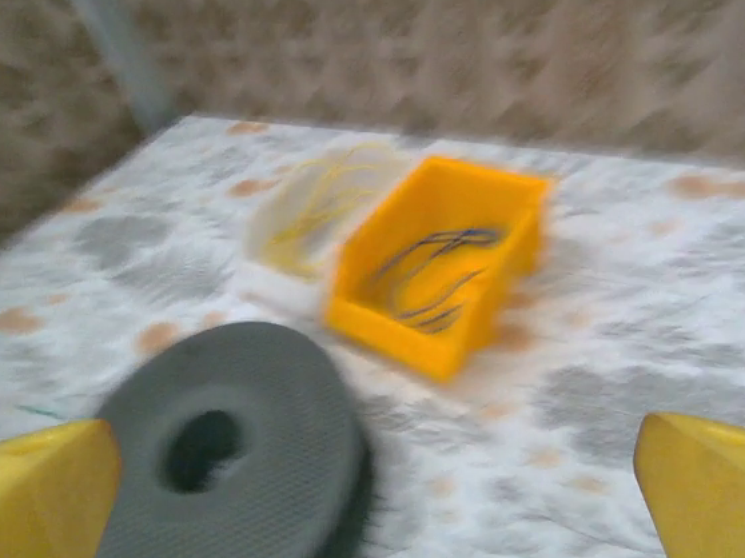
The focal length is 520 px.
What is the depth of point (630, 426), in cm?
33.4
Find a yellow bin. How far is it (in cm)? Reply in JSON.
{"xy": [442, 250], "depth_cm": 48.1}
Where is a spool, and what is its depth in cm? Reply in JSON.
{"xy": [247, 461], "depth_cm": 30.6}
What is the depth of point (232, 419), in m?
0.339
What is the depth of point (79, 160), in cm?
83.2
